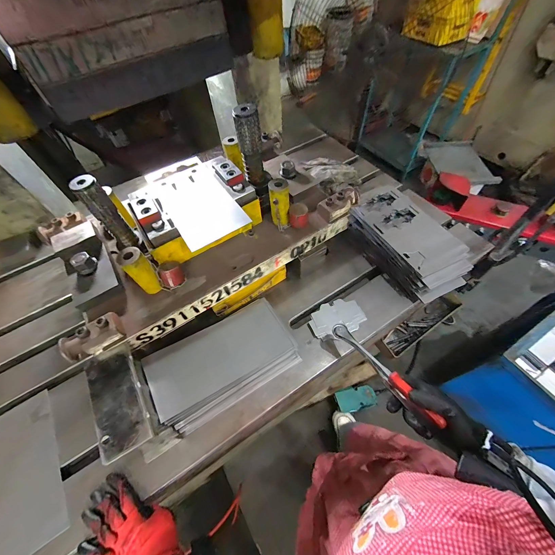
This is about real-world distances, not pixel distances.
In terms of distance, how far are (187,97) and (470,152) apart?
83.95 inches

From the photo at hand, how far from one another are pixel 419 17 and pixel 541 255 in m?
1.842

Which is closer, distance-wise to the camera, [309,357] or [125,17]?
[125,17]

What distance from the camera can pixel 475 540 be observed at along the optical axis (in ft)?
0.624

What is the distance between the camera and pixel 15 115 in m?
0.242

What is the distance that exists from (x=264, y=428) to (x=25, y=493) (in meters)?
0.907

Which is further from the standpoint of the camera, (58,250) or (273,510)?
(273,510)

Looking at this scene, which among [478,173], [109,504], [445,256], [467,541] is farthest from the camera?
[478,173]

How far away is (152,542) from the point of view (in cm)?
38.3

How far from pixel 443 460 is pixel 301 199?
57.9cm

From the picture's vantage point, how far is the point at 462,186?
3.367 feet

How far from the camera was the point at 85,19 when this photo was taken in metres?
0.252

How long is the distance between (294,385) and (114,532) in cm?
35.6

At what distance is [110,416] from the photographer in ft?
1.268

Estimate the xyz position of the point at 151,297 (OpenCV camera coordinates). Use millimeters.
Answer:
(-242, 38, 499)

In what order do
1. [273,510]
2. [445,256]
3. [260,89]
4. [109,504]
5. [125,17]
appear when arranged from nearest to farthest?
[125,17] → [109,504] → [445,256] → [260,89] → [273,510]

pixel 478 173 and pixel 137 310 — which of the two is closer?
pixel 137 310

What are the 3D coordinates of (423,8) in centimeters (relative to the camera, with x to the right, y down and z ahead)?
(96.8, -177.8, 169.7)

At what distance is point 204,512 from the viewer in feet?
3.746

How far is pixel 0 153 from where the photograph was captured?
0.682 meters

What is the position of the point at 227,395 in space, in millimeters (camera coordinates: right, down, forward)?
(-98, 229, 507)

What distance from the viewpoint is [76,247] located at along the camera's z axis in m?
0.535

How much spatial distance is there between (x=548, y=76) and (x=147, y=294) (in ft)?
9.338
